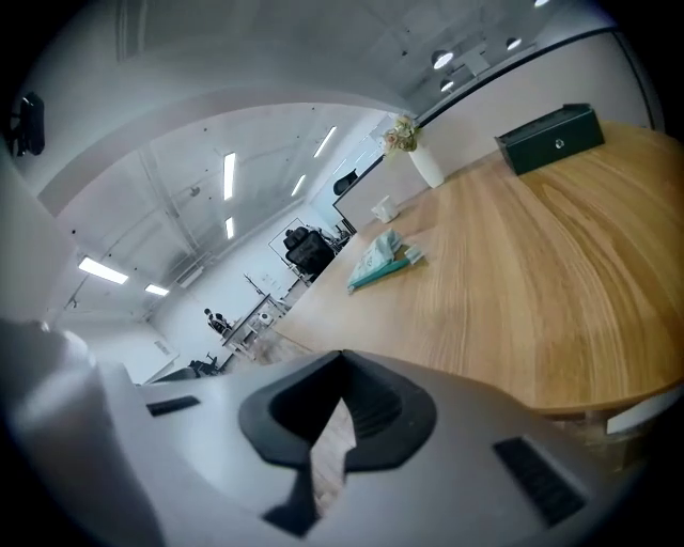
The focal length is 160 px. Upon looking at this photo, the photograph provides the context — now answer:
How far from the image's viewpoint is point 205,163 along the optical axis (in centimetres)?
221.1

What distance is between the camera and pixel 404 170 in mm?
656

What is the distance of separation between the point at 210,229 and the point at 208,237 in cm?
43.0

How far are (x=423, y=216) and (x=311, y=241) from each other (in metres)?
1.636

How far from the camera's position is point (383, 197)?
32.09 inches

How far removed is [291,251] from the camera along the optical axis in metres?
1.882

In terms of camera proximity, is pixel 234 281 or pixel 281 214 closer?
pixel 234 281

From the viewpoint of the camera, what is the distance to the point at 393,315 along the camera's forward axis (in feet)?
0.737

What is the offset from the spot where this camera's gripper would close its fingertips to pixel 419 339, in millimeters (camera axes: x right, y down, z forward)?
(96, 27, 57)

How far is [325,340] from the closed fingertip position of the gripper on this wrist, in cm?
21.1

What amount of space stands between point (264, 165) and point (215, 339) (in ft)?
17.679

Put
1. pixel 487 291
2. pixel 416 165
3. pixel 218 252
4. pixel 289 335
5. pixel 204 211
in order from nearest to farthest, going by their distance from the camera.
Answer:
pixel 487 291
pixel 289 335
pixel 416 165
pixel 204 211
pixel 218 252

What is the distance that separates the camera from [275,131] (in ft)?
9.227

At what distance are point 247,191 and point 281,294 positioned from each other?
11.520ft

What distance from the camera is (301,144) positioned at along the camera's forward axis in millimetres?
3818

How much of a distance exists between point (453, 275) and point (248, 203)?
18.641 feet

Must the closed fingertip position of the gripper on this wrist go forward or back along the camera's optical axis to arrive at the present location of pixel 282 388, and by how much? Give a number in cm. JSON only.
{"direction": "back", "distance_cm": 4.6}

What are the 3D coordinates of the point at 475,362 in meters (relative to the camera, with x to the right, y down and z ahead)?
(0.115, 0.080, 0.102)

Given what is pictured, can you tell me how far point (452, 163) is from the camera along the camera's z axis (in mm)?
523

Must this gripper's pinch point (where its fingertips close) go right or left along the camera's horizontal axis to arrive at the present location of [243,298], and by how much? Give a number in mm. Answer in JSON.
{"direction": "left", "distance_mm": 3289}

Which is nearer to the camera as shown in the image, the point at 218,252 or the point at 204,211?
the point at 204,211

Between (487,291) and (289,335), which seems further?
(289,335)

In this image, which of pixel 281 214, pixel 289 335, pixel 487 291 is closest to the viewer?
pixel 487 291

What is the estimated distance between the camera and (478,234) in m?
0.211

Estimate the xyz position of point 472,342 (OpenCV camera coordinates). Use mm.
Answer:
(122, 68, 117)

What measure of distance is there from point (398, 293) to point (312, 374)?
0.211m

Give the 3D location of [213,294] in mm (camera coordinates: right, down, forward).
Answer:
(-4184, 833, 4395)
